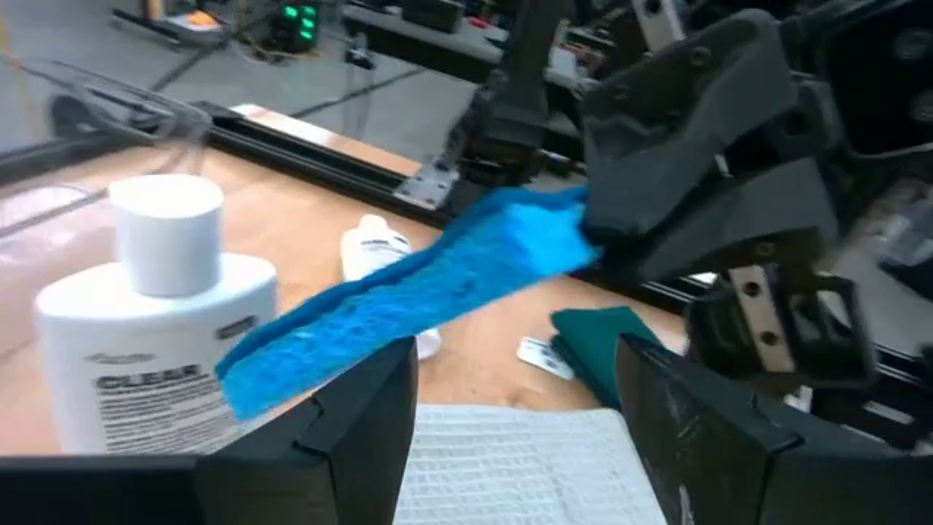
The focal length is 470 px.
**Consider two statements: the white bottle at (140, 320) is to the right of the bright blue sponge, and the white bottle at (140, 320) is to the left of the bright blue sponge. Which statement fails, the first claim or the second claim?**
The first claim.

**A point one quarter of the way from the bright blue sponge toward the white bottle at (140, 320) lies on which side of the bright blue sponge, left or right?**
Left.

